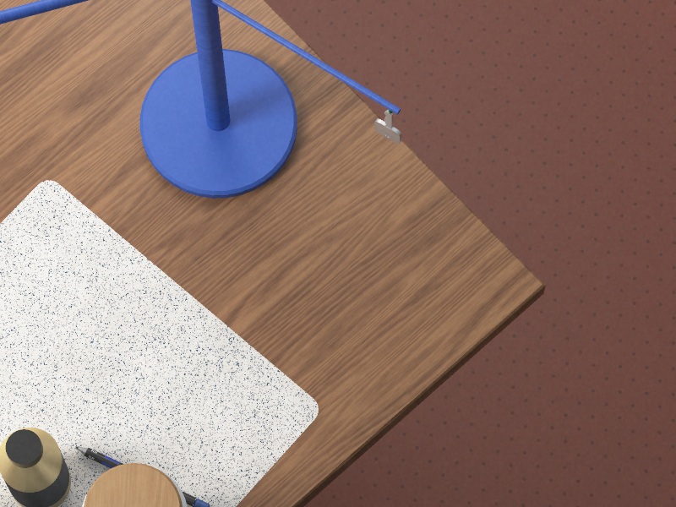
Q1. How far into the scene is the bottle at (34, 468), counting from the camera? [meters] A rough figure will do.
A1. around 2.1 metres

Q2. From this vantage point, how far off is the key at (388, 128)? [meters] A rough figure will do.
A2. around 2.1 metres

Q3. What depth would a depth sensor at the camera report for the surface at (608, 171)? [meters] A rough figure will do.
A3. around 3.1 metres

